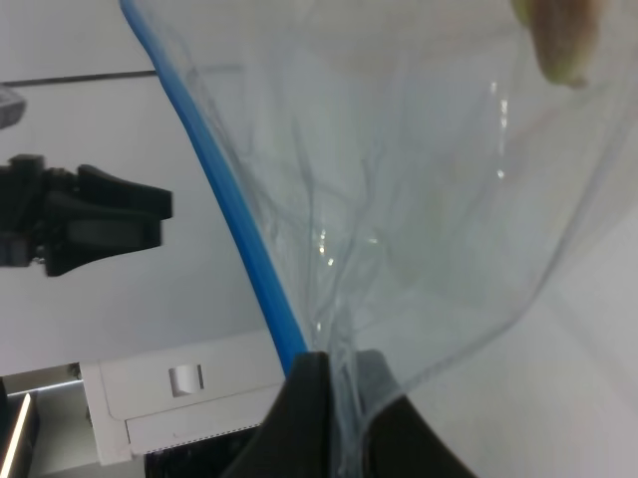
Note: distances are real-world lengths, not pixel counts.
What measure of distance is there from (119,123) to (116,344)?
268 millimetres

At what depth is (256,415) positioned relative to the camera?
98.8 cm

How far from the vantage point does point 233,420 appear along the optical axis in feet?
3.209

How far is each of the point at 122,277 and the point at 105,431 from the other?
34.0cm

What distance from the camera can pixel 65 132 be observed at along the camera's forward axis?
0.633m

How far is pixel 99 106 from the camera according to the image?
63.4cm

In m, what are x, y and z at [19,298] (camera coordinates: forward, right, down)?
(0.674, -0.330, 0.062)

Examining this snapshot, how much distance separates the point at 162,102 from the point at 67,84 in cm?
9.5

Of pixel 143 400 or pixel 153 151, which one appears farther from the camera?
pixel 143 400

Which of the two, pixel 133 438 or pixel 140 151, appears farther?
pixel 133 438

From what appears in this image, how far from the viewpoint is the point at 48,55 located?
601mm

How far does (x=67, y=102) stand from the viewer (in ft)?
2.050

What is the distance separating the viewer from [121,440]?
36.66 inches

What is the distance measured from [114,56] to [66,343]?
33.4 centimetres

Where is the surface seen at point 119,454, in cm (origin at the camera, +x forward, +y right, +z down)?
(93.8, -30.5, 32.8)

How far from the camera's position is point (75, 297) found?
2.277ft
